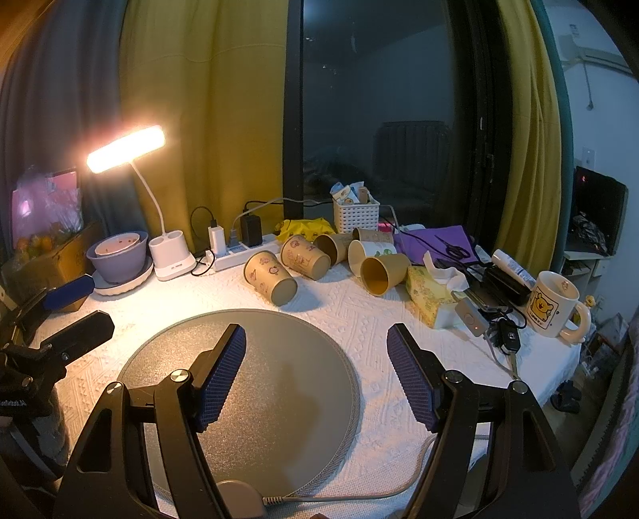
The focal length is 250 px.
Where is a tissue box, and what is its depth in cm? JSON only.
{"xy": [435, 303], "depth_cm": 32.9}
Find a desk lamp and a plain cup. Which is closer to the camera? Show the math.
Desk lamp: pixel (171, 256), depth ≈ 49.4 cm
Plain cup: pixel (264, 272), depth ≈ 39.6 cm
Depths: 39.6 < 49.4
Answer: plain cup
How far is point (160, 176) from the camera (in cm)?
44.6
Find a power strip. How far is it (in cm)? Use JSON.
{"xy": [238, 254], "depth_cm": 53.0}
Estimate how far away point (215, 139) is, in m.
0.472
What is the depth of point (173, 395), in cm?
6.1
